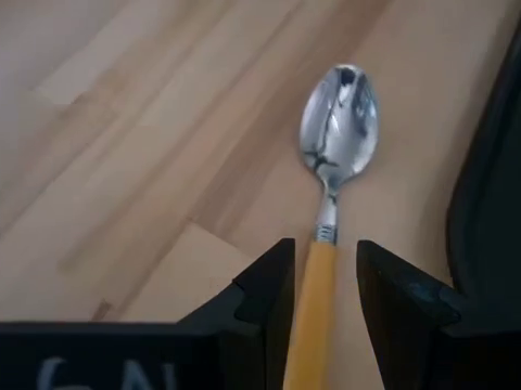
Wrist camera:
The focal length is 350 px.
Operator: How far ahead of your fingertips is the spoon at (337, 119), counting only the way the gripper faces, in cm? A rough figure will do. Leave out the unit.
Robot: 9
